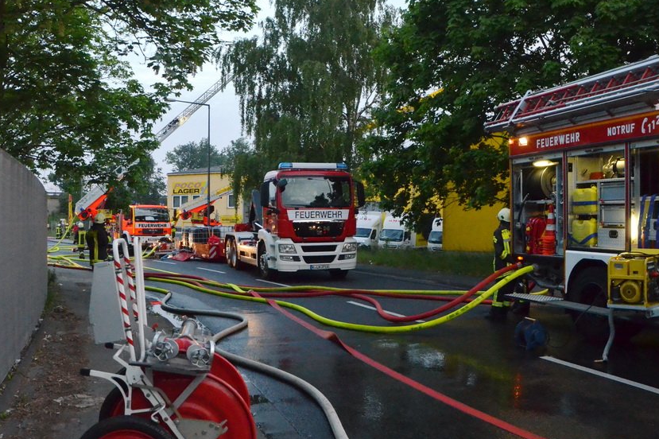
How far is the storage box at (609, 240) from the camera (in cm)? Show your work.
Edge pixels: (597, 238), (625, 238)
Physical size ≈ 35.2 cm
Size in pixels = 625 - 597 = 28 px
Focal length ≈ 720 px
Distance = focal length · physical size / size in pixels = 720 · 35.2 / 28 = 905.1 cm
